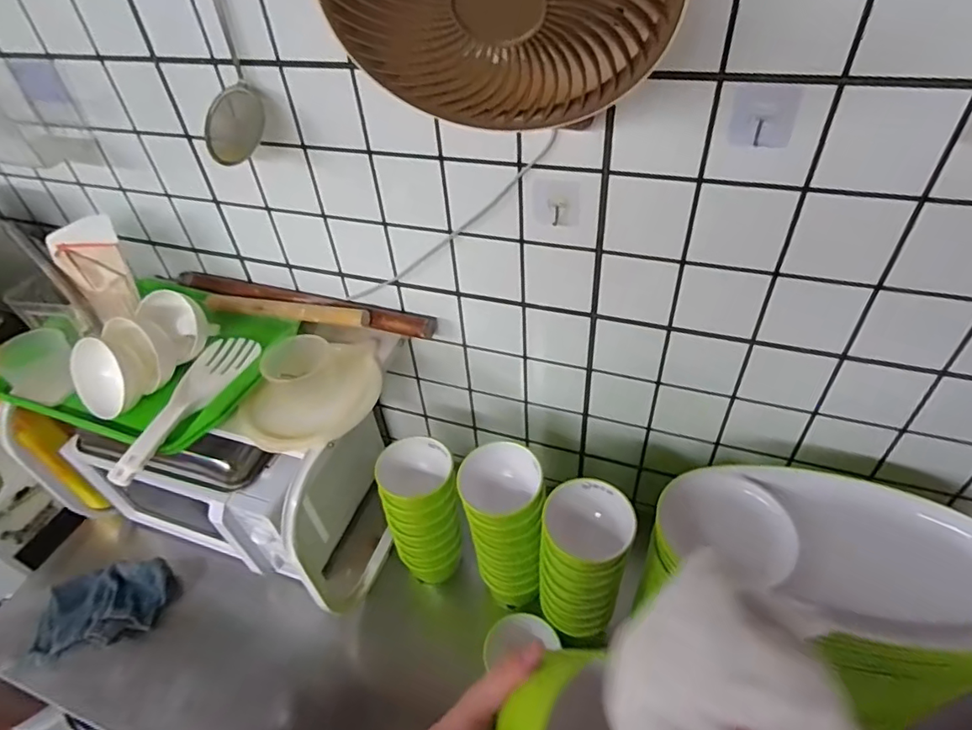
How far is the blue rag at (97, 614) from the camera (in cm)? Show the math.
Endpoints: (36, 631), (182, 585)
Physical size ≈ 26.1 cm
Apparent size = sqrt((182 - 36)^2 + (631 - 585)^2) = 153 px
Focal length ≈ 540 px
Distance from the camera = focal length * physical size / apparent size = 540 * 26.1 / 153 = 92.1 cm
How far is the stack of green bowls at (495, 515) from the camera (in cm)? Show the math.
Endpoints: (488, 442), (529, 604)
Physical size ≈ 24.2 cm
Apparent size = sqrt((529 - 488)^2 + (604 - 442)^2) = 167 px
Distance from the camera = focal length * physical size / apparent size = 540 * 24.2 / 167 = 78.3 cm
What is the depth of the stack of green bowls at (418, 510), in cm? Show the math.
Endpoints: (412, 436), (431, 585)
Physical size ≈ 23.5 cm
Apparent size = sqrt((431 - 412)^2 + (585 - 436)^2) = 150 px
Distance from the camera = focal length * physical size / apparent size = 540 * 23.5 / 150 = 84.6 cm
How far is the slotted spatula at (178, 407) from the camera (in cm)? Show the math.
Endpoints: (107, 478), (248, 340)
Physical size ≈ 27.2 cm
Apparent size = sqrt((248 - 107)^2 + (478 - 340)^2) = 197 px
Distance from the camera = focal length * physical size / apparent size = 540 * 27.2 / 197 = 74.6 cm
